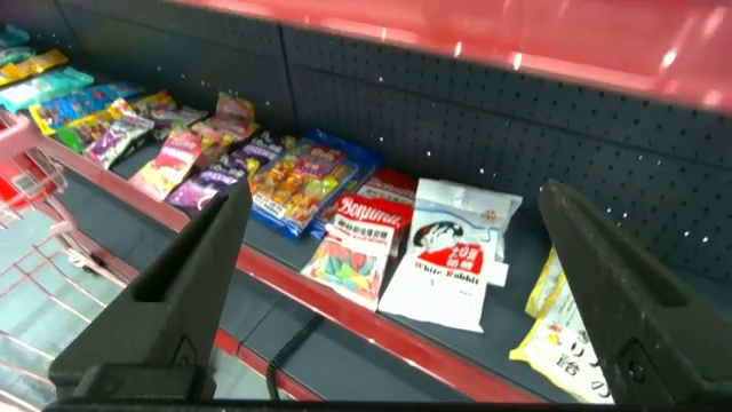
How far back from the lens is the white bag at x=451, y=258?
537 mm
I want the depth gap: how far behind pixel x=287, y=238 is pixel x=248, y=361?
306 mm
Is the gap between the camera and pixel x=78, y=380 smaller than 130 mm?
Yes
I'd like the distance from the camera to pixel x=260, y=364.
899 mm
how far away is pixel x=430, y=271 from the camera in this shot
533 mm
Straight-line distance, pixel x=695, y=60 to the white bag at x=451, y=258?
396 mm
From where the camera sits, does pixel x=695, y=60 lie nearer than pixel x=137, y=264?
Yes
